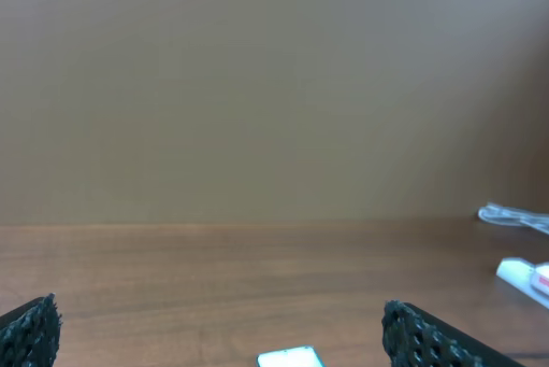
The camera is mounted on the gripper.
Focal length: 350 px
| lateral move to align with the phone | right 0.066 meters |
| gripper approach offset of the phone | 0.181 meters |
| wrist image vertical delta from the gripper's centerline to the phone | down 0.254 meters |
